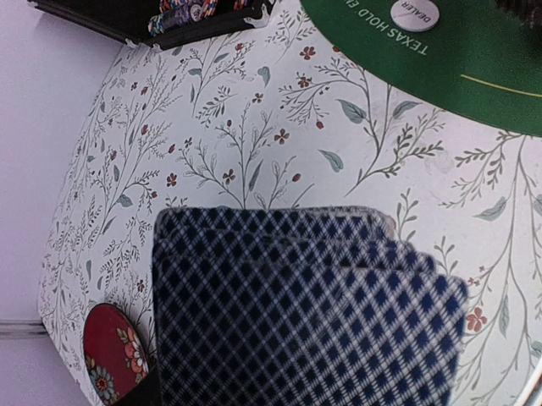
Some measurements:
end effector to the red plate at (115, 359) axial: 0.12 meters
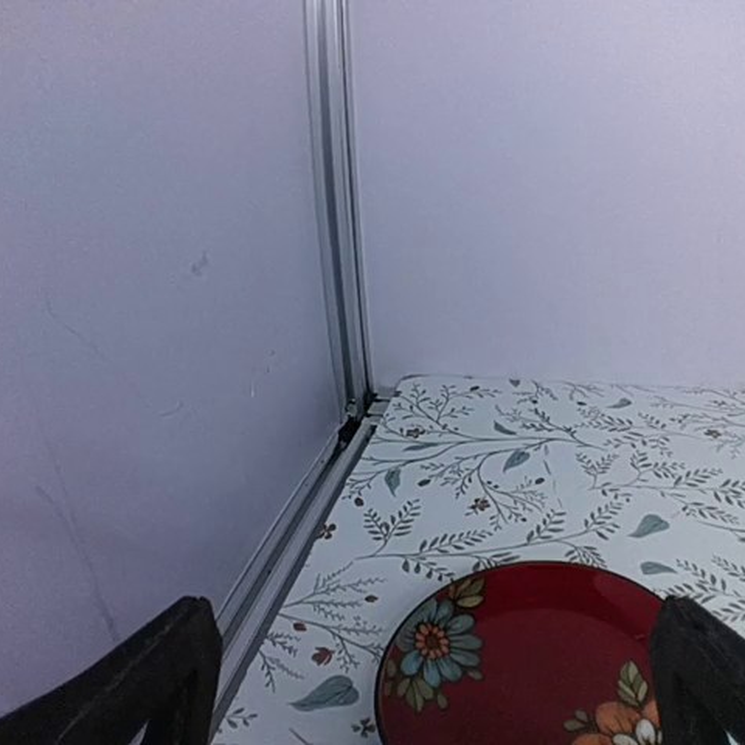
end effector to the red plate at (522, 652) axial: 0.09 meters
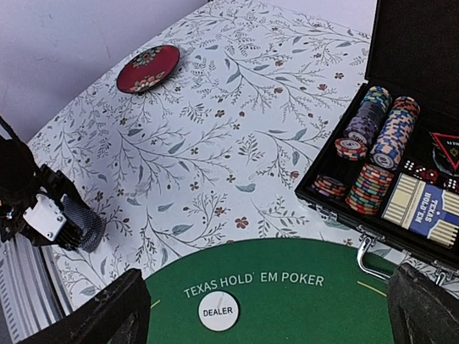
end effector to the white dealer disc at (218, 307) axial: 0.11 meters
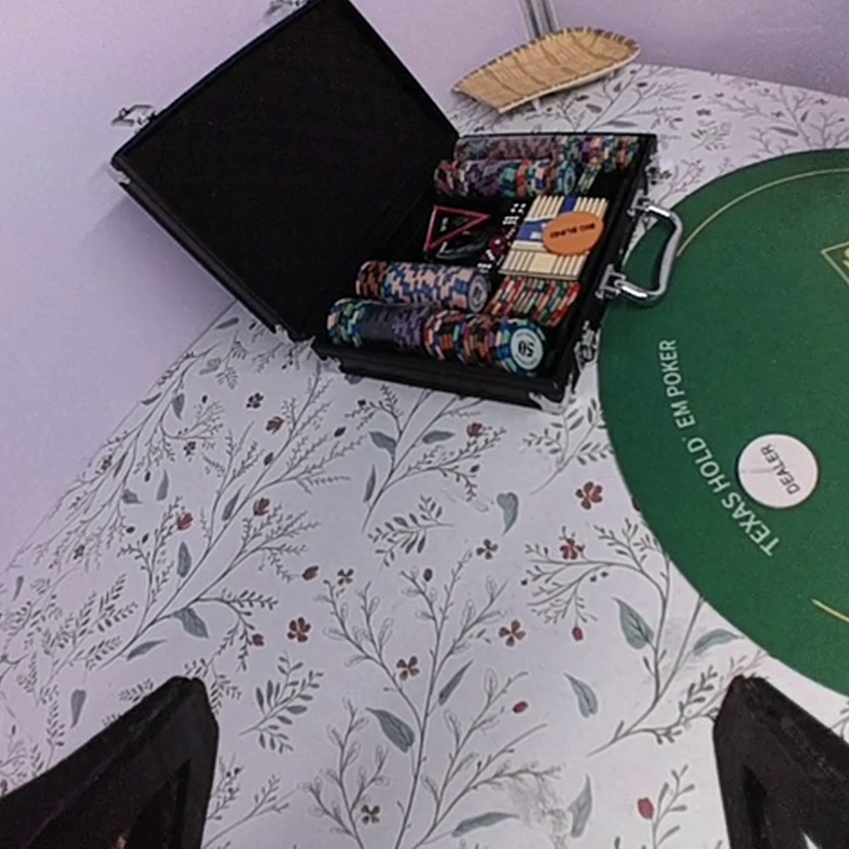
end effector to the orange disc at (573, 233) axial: 0.40 meters
